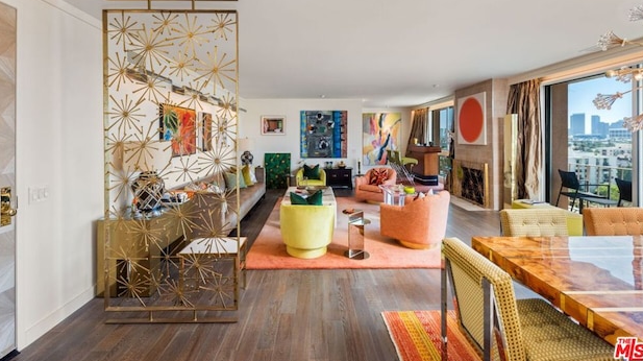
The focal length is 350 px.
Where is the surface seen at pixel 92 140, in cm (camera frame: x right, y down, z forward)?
(-207, -36, 321)

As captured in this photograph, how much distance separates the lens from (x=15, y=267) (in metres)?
2.39

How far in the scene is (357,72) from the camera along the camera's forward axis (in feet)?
20.3

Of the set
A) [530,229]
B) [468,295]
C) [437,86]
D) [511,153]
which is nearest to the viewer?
[468,295]

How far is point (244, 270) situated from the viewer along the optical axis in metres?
3.52

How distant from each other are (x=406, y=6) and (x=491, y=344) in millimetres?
2811

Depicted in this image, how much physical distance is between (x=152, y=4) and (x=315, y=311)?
3.05 meters

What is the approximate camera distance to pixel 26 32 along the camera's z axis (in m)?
2.48

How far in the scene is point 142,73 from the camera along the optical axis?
4082 millimetres

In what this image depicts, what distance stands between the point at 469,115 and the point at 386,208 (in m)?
4.26

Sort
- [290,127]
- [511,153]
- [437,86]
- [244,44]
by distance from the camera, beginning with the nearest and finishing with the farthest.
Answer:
[244,44]
[511,153]
[437,86]
[290,127]

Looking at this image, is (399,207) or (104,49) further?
(399,207)

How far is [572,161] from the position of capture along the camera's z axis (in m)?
6.03

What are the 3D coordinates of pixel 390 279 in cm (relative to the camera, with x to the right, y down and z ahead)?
(72, 103, 372)

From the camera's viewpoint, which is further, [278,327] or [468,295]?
[278,327]

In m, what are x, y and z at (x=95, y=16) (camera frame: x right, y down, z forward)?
(-2.05, -1.49, 3.22)

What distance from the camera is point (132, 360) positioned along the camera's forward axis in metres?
2.33

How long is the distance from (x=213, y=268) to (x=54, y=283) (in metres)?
1.49

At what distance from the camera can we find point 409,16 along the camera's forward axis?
3392 millimetres

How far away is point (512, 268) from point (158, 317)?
264 centimetres

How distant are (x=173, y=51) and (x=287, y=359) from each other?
4153 mm

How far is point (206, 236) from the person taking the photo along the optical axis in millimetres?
3220

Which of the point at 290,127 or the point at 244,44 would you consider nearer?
the point at 244,44
